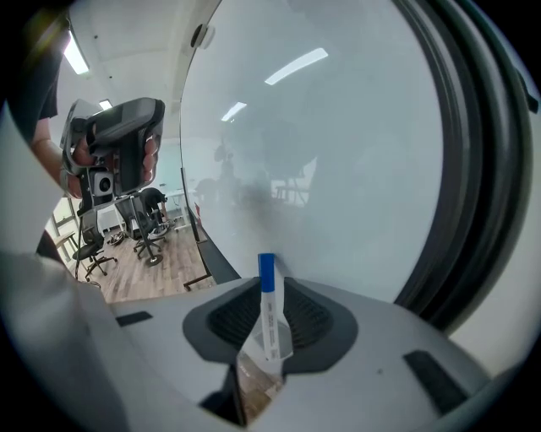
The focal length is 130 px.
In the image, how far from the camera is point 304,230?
0.108 m

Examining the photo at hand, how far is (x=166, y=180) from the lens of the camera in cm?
328.8

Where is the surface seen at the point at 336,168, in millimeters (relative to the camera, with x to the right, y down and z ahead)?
(42, -31, 76)

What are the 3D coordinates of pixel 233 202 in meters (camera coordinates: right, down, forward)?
(-0.065, -0.023, 0.208)

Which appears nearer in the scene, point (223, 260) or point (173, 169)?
point (223, 260)

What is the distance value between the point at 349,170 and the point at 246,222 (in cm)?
15.3

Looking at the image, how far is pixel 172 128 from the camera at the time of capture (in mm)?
2920

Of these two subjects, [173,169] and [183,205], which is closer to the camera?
[183,205]

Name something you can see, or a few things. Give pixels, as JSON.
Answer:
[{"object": "marker", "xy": [269, 314]}]

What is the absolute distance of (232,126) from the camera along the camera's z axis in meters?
0.162

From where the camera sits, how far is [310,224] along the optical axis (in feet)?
0.335

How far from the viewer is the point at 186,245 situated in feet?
6.325

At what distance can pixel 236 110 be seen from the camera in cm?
14.6

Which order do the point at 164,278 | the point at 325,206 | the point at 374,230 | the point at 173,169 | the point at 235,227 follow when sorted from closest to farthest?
the point at 374,230 < the point at 325,206 < the point at 235,227 < the point at 164,278 < the point at 173,169

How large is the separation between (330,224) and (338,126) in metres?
0.068

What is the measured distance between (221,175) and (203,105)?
0.233m

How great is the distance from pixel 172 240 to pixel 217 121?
2689mm

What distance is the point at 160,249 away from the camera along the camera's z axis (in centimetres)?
179.7
